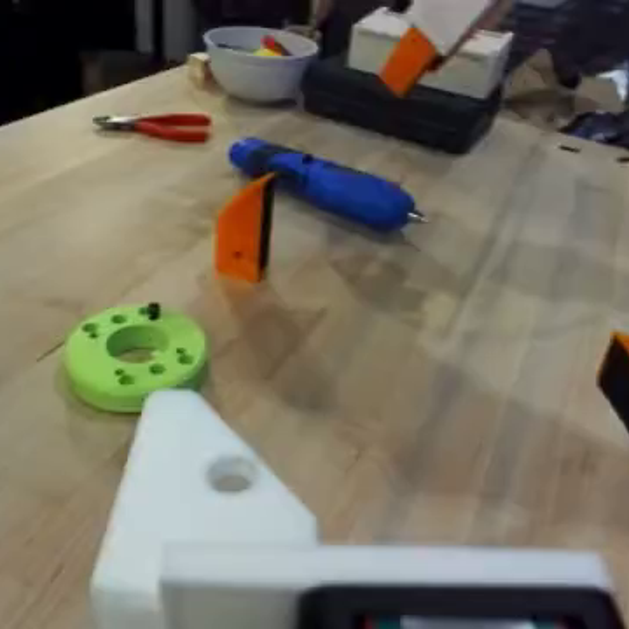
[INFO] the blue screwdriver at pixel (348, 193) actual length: 21.1 cm.
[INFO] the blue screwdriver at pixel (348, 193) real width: 4.2 cm.
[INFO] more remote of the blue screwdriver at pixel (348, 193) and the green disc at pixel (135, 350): The blue screwdriver.
